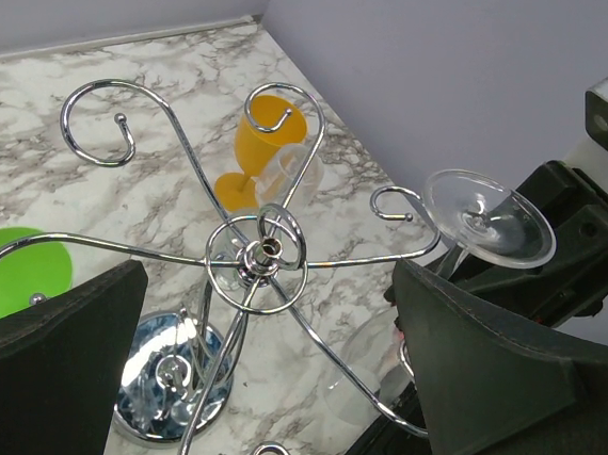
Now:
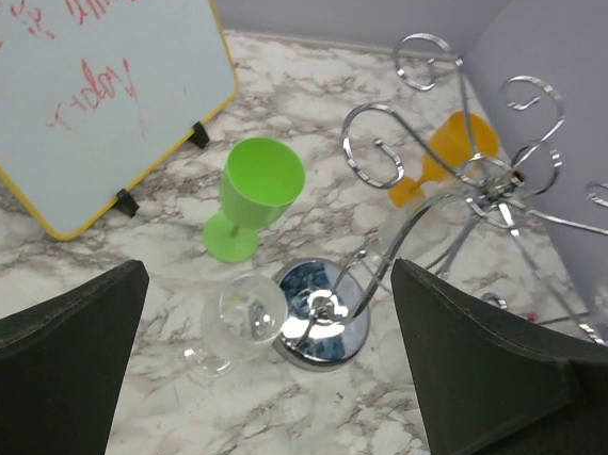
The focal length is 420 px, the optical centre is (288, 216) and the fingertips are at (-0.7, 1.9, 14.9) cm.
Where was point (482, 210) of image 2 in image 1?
[248, 291]
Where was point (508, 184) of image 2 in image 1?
[264, 259]
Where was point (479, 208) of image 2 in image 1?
[246, 287]
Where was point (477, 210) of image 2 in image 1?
[243, 291]
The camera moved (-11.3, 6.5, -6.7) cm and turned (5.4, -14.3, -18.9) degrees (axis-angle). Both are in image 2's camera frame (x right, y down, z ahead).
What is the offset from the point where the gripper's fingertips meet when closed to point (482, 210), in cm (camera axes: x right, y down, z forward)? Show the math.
Same point in image 1: (248, 291)
Lens distortion: small
Corrected for the turn = (248, 291) rotated by (-5.4, 14.3, 18.9) degrees = (322, 332)
Parallax in x = 322 - 482 = -160 px
Pixels from centre = 322 - 288 = 34 px
Depth = (focal length * move right - pixels from centre * move ahead) / parallax = (420 * (-11.3) - 34 * (-6.7)) / (-160) = (-4746 - (-227.8)) / (-160) = -4518.2 / (-160) = 28.2 cm
Right of the camera ~ 13.2 cm
Down from the camera ~ -0.4 cm
Offset = (right, down, depth) - fingertips = (13.2, -0.4, 28.2) - (-0.7, 1.9, 14.9) = (13.9, -2.3, 13.3) cm
Between the fingers? no
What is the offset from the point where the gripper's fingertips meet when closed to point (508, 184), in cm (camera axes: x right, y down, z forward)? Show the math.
Same point in image 1: (264, 259)
Lens distortion: small
Corrected for the turn = (264, 259) rotated by (-5.4, 14.3, 18.9) degrees = (349, 307)
Parallax in x = 349 - 508 = -159 px
Pixels from centre = 349 - 288 = 61 px
Depth = (focal length * move right - pixels from centre * move ahead) / parallax = (420 * (-11.3) - 61 * (-6.7)) / (-159) = (-4746 - (-408.7)) / (-159) = -4337.3 / (-159) = 27.3 cm
Right of the camera ~ 14.5 cm
Down from the camera ~ -2.1 cm
Offset = (right, down, depth) - fingertips = (14.5, -2.1, 27.3) - (-0.7, 1.9, 14.9) = (15.2, -4.0, 12.4) cm
Between the fingers? no
